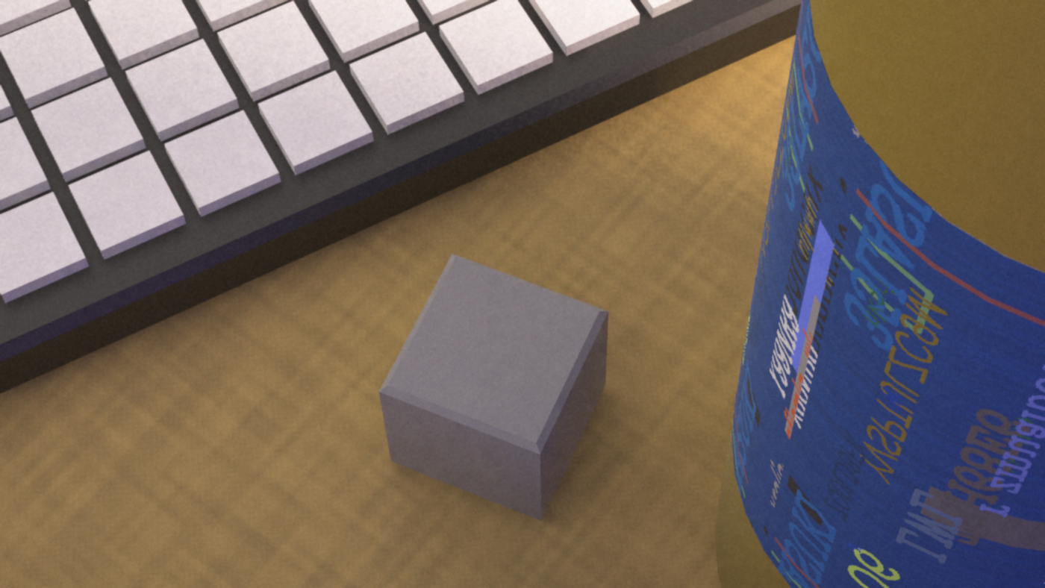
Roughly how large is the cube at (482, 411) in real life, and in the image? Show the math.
True size ≈ 3.9 cm
Opposite edges: (453, 485), (533, 284)
Apparent size = √((533 - 453)² + (485 - 284)²) = 216 px
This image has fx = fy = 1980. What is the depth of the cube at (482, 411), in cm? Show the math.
Distance = focal length · true size / apparent size = 1980 · 3.9 / 216 = 35.8 cm
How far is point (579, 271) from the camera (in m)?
0.371
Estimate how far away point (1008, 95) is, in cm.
17.8
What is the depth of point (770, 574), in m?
0.302
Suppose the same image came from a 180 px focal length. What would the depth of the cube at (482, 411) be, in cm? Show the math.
Distance = focal length · true size / apparent size = 180 · 3.9 / 216 = 3.2 cm
